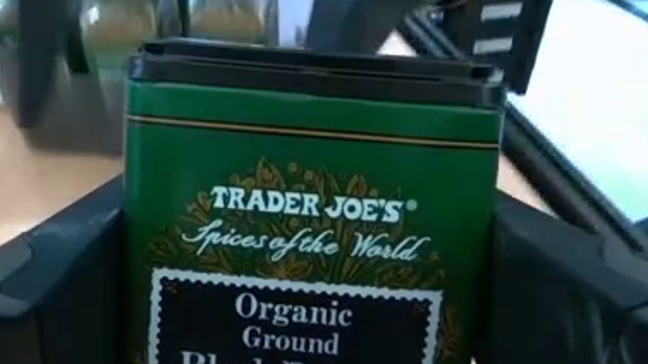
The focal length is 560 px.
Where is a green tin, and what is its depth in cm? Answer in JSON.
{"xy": [315, 266], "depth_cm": 8.0}
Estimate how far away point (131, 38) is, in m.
0.280
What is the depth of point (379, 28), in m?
0.155
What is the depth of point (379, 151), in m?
0.080
